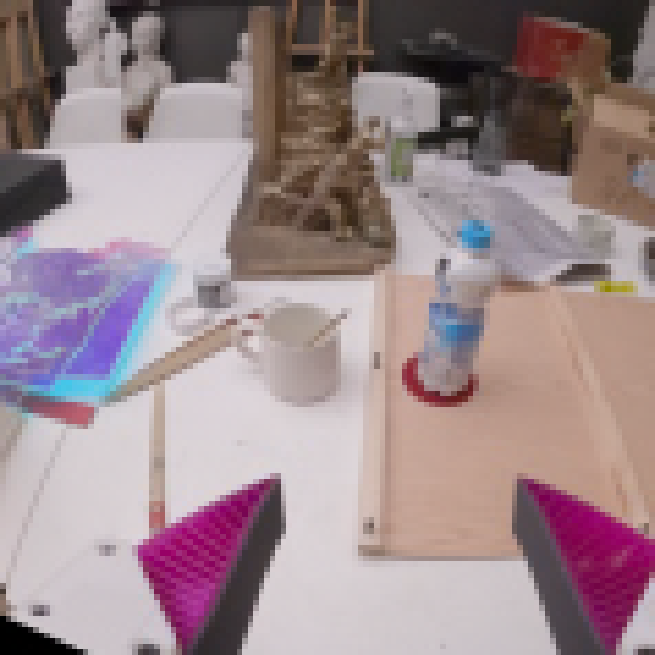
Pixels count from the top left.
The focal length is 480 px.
Query: Farther one, the wooden cutting board at (470, 432) or the wooden rack at (316, 123)?
Result: wooden rack
Query: Estimate the camera's range to the spot at (558, 377). (Unit: cm) Leave out the unit.
Result: 58.2
Query: Say the depth of the colourful book at (63, 316). (Unit: cm) Leave out the unit.
Result: 59.0
